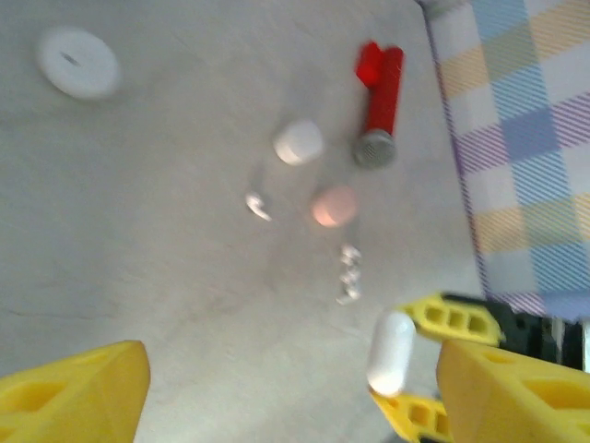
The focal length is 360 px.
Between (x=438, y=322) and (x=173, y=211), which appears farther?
(x=173, y=211)

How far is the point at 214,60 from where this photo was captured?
35.3 centimetres

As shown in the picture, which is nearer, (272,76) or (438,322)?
(438,322)

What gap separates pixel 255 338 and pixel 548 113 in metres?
0.707

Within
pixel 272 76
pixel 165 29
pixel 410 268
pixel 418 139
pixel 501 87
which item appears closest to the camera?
pixel 165 29

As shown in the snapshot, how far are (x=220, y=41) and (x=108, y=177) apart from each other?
7.48 inches

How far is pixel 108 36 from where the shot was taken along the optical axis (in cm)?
28.4

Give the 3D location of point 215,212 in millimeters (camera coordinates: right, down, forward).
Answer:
(-66, -9, 323)

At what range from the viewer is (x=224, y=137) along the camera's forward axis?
345 mm

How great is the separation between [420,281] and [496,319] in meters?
0.354

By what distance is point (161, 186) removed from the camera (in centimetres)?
29.3

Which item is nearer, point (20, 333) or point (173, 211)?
point (20, 333)

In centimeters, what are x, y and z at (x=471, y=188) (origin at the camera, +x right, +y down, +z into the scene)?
(40.0, -7.5, 79.1)

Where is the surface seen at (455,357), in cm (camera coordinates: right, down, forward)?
(4.0, 3.2, 8.6)

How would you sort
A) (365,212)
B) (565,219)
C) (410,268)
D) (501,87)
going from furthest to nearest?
(501,87), (565,219), (410,268), (365,212)

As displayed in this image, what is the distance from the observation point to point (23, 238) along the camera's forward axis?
0.224 m

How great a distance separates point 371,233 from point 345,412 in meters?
0.217

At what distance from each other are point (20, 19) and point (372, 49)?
441 mm

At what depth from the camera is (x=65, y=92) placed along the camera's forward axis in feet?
0.814

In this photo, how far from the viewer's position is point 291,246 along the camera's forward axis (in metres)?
0.379

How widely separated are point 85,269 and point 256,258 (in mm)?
148

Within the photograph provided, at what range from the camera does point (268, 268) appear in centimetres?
35.3

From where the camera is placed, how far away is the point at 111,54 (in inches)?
10.44
